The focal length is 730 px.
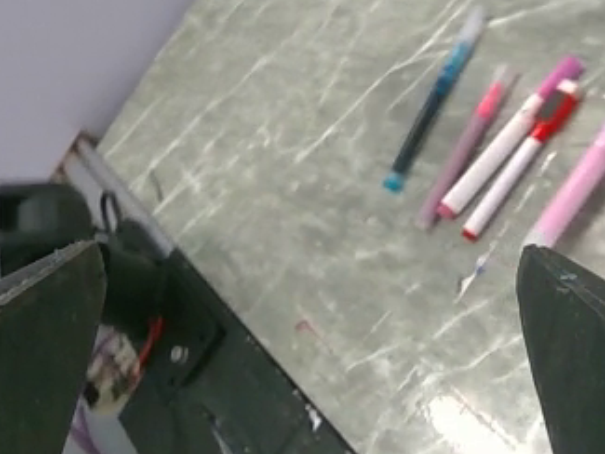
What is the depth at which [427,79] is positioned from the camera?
51.1cm

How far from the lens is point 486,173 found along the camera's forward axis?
44.1 cm

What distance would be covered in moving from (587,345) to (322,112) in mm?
478

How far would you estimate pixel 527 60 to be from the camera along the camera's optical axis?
1.500 ft

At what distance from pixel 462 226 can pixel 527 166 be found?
0.174ft

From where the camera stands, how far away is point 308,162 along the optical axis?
0.564m

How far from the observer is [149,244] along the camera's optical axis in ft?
2.166

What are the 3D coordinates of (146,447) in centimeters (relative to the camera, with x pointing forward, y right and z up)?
(56.0, -11.6, -16.3)

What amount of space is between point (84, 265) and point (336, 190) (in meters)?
0.395

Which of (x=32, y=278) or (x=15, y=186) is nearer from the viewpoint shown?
(x=32, y=278)

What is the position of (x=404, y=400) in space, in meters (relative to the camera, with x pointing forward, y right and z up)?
(0.430, 0.060, -0.100)

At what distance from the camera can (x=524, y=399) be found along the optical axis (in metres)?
0.380

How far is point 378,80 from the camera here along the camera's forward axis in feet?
1.785

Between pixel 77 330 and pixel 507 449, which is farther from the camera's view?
pixel 507 449

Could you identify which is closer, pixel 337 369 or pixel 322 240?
pixel 337 369

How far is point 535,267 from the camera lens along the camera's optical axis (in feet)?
0.455

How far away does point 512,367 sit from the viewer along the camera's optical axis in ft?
1.282

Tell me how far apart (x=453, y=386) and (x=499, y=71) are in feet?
0.669

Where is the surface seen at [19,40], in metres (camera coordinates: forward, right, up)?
(0.751, -0.292, 0.193)

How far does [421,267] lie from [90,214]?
0.849 ft

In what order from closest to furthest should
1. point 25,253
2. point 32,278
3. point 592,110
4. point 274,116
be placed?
point 32,278 < point 592,110 < point 25,253 < point 274,116

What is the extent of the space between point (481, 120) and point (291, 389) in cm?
21.4

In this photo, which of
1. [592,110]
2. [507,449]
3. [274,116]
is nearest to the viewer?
[507,449]
